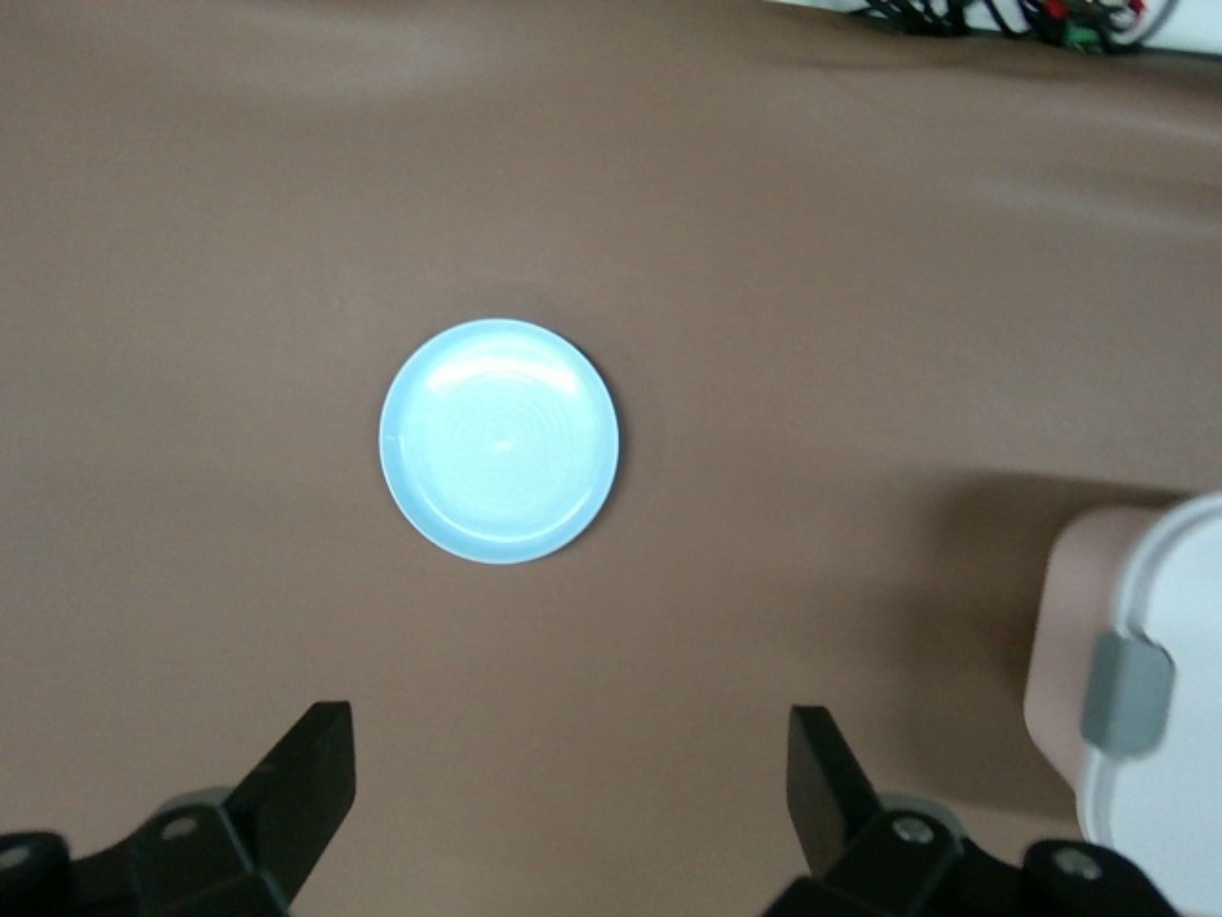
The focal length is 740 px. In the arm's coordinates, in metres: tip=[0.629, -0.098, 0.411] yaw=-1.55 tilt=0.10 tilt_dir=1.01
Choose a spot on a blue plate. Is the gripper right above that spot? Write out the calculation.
Blue plate: pixel (499, 415)
Where the gripper would land: (648, 528)
Offset right in the picture ≈ -0.113 m
Offset up in the picture ≈ 0.088 m
Picture right, in the arm's axes = (cos(yaw), sin(yaw)) = (cos(-1.55), sin(-1.55)) = (0.021, -1.000)
Picture up, in the arm's axes = (-sin(yaw), cos(yaw)) = (1.000, 0.021)
Move = offset right × picture right + offset up × picture up = -0.113 × (0.021, -1.000) + 0.088 × (1.000, 0.021) = (0.086, 0.115) m
Target = tip + move = (0.629, -0.098) + (0.086, 0.115) = (0.715, 0.017) m
Distance to move = √(0.086² + 0.115²) = 0.144 m
Lined up (within 0.02 m)? 0.144 ≥ 0.02, so no
